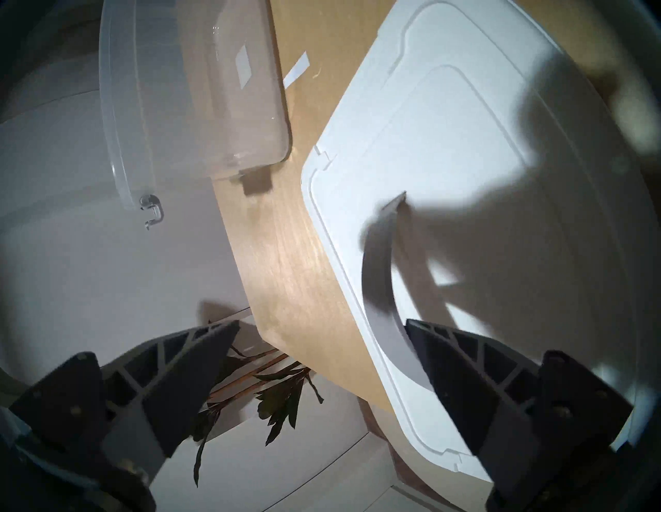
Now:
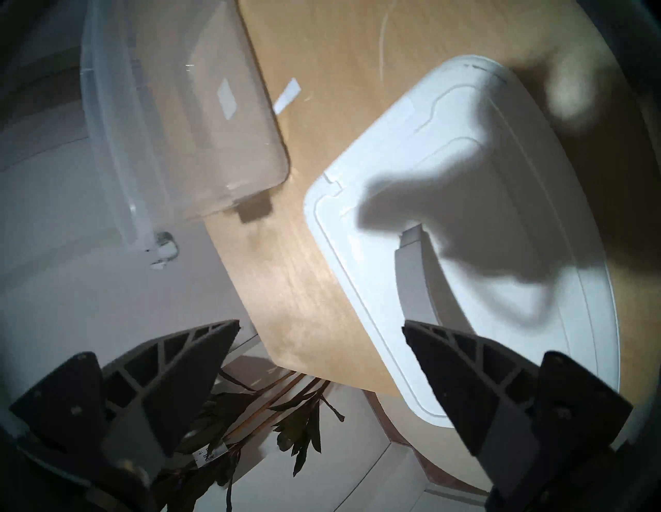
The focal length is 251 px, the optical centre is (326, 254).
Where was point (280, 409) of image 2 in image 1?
[265, 379]
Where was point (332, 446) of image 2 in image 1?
[307, 425]
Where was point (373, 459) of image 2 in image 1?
[347, 444]
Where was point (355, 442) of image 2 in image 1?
[333, 424]
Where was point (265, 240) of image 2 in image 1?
[262, 216]
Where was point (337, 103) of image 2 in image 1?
[342, 83]
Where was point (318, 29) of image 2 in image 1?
[334, 2]
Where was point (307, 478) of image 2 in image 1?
[278, 450]
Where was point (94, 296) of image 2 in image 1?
[107, 241]
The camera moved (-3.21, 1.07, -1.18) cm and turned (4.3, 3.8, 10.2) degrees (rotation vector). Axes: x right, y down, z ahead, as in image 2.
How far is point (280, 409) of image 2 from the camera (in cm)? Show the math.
In image 1: (265, 379)
Lens distortion: too large to triangulate
Depth by eye ≈ 99.8 cm
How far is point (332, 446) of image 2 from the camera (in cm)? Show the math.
In image 1: (307, 425)
Lens distortion: too large to triangulate
Depth by eye ≈ 147.5 cm
